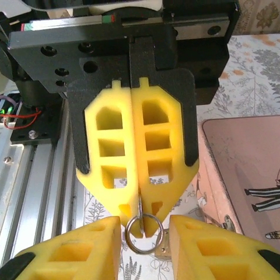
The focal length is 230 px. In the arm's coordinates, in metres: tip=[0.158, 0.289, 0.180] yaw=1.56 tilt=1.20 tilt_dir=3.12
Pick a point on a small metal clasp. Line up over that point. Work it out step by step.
Small metal clasp: at (226, 221)
Spot straight below the gripper: (145, 226)
Gap right in the picture ≈ 0.073 m
Gap up in the picture ≈ 0.044 m
Picture right, in the arm's axes = (cos(yaw), sin(yaw)) = (cos(1.56), sin(1.56)) = (0.011, 1.000)
Picture up, in the arm's axes = (-sin(yaw), cos(yaw)) = (-1.000, 0.011)
Move = gap right * picture right + gap up * picture up = 0.073 * (0.011, 1.000) + 0.044 * (-1.000, 0.011) = (-0.043, 0.073) m
Target = tip + move = (0.158, 0.289) + (-0.043, 0.073) = (0.115, 0.362) m
Distance to move = sqrt((-0.043)^2 + 0.073^2) = 0.085 m
Lined up before moving (within 0.02 m)? 0.085 >= 0.02, so no
